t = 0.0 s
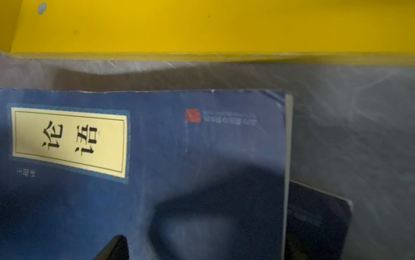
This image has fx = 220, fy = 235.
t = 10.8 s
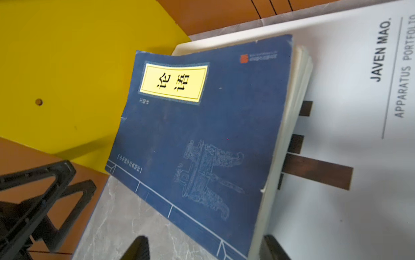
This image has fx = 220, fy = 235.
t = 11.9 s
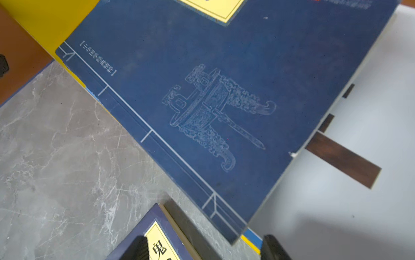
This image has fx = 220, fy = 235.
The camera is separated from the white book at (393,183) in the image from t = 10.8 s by 11.7 cm.
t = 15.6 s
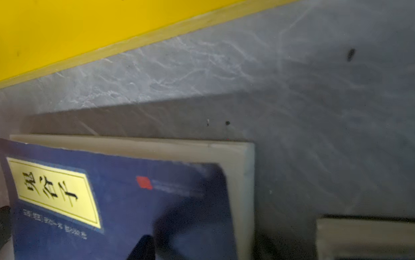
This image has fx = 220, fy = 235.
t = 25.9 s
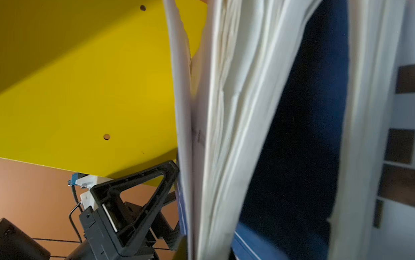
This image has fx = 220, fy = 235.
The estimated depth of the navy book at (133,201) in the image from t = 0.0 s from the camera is 11.0 cm.
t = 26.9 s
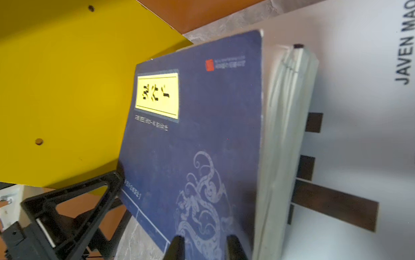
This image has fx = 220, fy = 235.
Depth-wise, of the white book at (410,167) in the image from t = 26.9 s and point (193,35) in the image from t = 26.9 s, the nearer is the white book at (410,167) in the image from t = 26.9 s.
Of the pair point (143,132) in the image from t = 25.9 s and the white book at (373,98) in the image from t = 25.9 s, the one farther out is point (143,132) in the image from t = 25.9 s.
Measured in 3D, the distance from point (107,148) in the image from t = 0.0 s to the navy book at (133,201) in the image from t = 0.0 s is 2.9 cm.
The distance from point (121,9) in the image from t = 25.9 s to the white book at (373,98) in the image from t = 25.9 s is 22.4 cm.
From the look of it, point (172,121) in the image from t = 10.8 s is 19.8 cm from the camera.
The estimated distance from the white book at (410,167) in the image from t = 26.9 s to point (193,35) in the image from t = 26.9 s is 58.3 cm.
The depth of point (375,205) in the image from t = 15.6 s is 8.3 cm.
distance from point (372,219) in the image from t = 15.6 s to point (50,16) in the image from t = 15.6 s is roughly 19.8 cm
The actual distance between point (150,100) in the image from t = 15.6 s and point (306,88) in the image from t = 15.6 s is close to 7.9 cm.
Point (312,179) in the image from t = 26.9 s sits 12.5 cm from the camera.
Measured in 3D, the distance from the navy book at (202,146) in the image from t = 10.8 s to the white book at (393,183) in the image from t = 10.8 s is 11.1 cm.
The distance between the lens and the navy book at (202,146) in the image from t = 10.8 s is 16.9 cm.
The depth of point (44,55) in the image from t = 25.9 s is 19.5 cm.
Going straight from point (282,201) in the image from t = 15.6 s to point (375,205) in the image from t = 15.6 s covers 3.2 cm.
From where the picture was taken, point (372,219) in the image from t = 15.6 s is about 8.4 cm away.
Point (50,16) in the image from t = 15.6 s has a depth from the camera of 14.1 cm.
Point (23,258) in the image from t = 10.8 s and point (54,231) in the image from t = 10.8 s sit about 6.1 cm from each other.
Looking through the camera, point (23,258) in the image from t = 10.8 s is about 20.6 cm away.
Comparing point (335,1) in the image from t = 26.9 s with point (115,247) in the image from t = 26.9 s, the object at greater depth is point (115,247) in the image from t = 26.9 s.
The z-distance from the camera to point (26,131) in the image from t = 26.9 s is 19.1 cm.
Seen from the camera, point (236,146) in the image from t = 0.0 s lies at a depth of 8.6 cm.
